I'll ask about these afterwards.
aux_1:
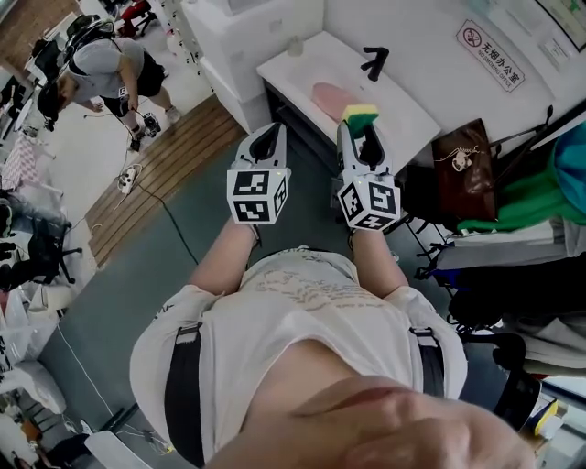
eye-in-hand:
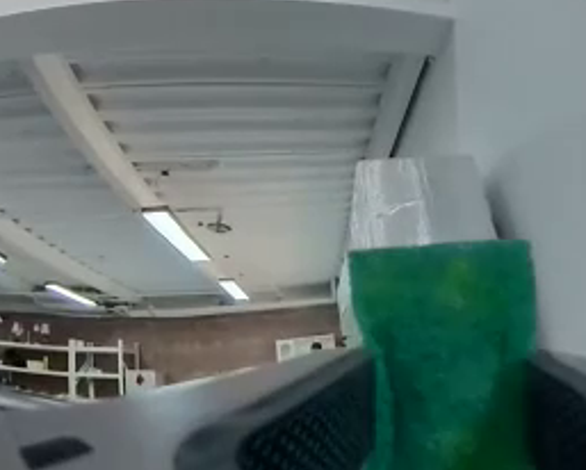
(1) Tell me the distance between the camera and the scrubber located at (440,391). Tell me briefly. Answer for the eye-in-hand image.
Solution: Depth: 0.3 feet.
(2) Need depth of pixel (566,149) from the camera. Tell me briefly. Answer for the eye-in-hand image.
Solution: That's 2.0 feet.
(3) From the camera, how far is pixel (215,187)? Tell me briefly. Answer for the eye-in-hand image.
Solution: The depth is 10.1 feet.
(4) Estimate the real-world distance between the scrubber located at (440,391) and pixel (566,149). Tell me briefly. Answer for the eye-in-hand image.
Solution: roughly 2.7 feet
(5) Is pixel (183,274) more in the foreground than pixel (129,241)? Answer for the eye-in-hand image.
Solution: no
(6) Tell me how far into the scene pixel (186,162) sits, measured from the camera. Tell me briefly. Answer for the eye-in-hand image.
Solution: Somewhere near 8.9 feet.
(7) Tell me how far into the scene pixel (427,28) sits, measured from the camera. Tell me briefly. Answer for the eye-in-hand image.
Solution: Maybe 4.0 feet.
